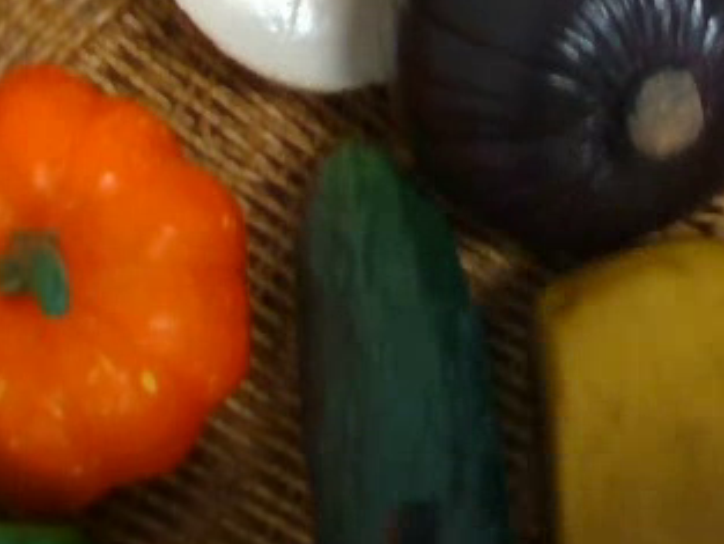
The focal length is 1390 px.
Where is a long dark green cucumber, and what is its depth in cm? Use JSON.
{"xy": [394, 355], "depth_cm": 27.1}
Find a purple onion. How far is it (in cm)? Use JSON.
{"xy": [590, 33], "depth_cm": 25.8}
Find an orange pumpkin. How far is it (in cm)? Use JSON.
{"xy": [26, 285], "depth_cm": 25.1}
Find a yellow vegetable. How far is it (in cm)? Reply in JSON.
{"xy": [671, 473], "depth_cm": 26.9}
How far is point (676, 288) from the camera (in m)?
0.279
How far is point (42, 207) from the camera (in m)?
0.259
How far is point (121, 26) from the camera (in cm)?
32.1
